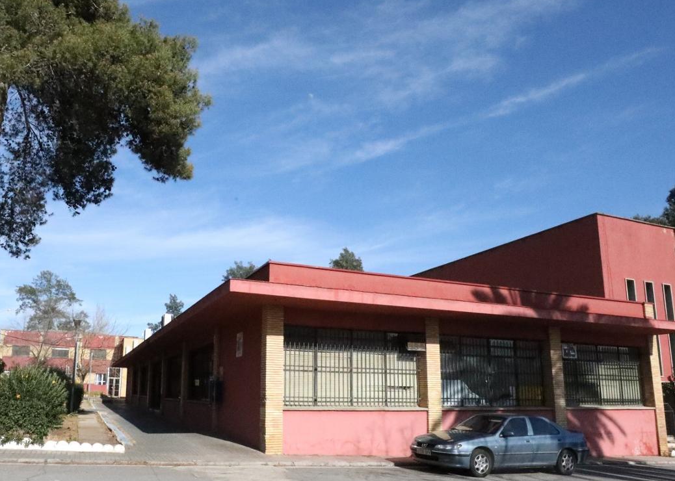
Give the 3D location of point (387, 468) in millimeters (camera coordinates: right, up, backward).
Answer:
(1106, -5032, -14739)

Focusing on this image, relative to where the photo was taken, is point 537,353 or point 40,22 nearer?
point 40,22

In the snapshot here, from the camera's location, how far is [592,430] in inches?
820

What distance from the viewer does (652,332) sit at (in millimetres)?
22174

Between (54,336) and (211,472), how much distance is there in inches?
2787

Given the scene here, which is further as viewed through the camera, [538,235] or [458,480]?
[538,235]

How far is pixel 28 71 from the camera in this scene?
49.9 ft

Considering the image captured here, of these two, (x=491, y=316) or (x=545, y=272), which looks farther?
(x=545, y=272)

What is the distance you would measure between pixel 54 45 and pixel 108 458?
30.5ft

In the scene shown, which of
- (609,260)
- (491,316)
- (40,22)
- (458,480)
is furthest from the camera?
(609,260)

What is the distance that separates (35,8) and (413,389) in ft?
43.6

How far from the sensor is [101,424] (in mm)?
21443

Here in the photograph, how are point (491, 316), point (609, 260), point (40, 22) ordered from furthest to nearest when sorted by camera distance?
point (609, 260) > point (491, 316) > point (40, 22)

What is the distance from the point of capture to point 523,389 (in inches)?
792

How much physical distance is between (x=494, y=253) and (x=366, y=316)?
13.1 meters

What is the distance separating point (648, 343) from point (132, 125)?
17.8m

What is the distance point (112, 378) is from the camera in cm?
7198

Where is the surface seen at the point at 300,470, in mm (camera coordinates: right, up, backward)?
(-772, -4738, -13731)

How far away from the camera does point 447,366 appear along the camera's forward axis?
18.8 m

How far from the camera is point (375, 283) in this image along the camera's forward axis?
1714cm

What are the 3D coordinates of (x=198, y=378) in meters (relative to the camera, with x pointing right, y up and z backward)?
(-5.03, -4.99, -23.91)

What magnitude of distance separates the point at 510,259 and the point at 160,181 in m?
15.8

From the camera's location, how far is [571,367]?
21.3 meters
